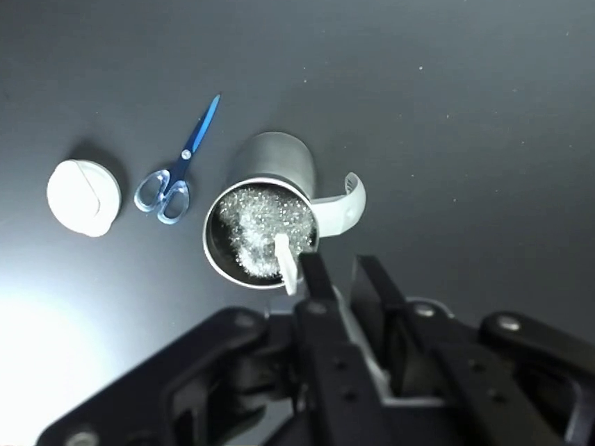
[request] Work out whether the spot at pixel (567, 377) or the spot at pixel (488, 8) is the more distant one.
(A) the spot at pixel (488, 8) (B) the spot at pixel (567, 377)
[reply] A
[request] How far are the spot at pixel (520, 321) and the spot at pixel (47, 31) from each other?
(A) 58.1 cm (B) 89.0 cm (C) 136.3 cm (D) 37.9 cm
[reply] A
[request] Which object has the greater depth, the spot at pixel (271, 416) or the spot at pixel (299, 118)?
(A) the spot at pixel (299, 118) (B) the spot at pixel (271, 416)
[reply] B
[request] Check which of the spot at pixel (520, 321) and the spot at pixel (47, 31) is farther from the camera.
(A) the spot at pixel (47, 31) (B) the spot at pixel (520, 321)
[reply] A
